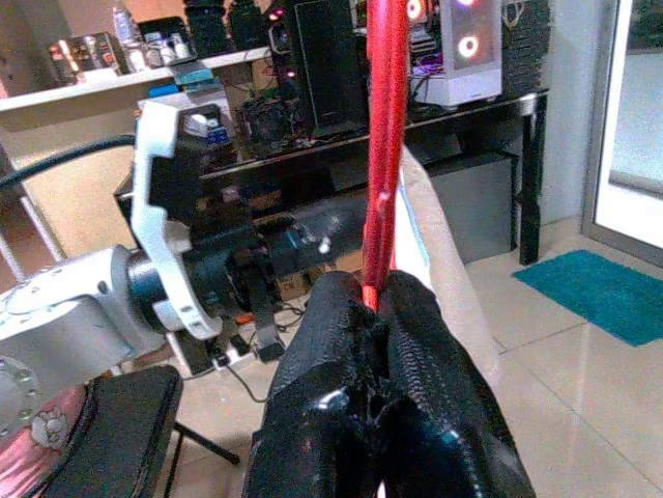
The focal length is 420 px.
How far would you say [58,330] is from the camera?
201 mm

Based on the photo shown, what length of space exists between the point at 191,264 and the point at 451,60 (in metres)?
1.233

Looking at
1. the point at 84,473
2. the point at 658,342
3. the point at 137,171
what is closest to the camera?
the point at 137,171

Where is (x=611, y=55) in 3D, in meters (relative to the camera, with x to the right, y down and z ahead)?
(0.963, -0.639, 1.433)

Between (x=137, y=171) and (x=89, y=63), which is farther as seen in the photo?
(x=89, y=63)

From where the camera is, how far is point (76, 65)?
142.9cm

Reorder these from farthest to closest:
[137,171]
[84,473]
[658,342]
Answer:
1. [658,342]
2. [84,473]
3. [137,171]

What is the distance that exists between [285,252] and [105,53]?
1589 mm

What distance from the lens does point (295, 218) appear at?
0.226 metres

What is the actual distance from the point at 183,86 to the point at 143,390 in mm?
1015

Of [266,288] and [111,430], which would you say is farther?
[111,430]

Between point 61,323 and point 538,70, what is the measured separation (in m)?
1.494

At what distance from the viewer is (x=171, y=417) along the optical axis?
2.904ft

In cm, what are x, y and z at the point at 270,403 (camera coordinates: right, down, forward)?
(-0.9, 2.5, 6.4)

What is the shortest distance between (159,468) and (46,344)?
2.502ft

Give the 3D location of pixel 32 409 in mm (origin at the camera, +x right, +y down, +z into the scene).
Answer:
(-153, 86, 212)

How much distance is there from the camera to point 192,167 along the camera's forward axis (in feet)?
0.601

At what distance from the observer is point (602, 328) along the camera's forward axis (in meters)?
1.241

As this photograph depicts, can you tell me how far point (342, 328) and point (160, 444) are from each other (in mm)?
930

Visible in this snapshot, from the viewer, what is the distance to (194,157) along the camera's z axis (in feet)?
0.596

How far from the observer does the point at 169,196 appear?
18.5 centimetres

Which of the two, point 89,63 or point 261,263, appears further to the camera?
point 89,63

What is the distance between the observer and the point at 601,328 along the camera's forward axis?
124.1cm
